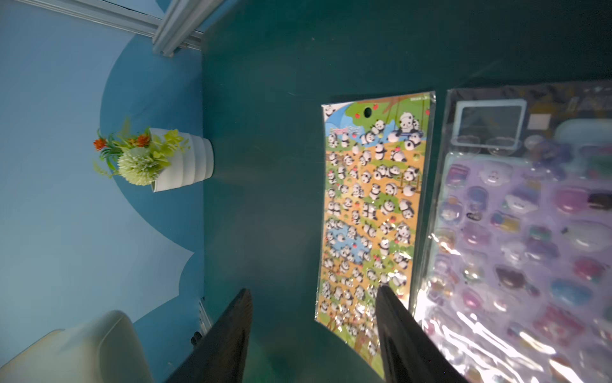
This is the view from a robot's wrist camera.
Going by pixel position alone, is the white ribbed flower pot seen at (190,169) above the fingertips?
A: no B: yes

B

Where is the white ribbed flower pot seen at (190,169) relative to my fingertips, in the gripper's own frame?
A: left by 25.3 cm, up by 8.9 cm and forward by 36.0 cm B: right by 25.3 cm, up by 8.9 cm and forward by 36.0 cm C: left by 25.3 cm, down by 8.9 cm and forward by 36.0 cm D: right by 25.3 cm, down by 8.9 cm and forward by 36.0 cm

C

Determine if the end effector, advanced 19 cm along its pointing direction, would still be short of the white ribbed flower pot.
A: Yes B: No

A

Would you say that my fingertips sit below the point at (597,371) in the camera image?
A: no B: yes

A

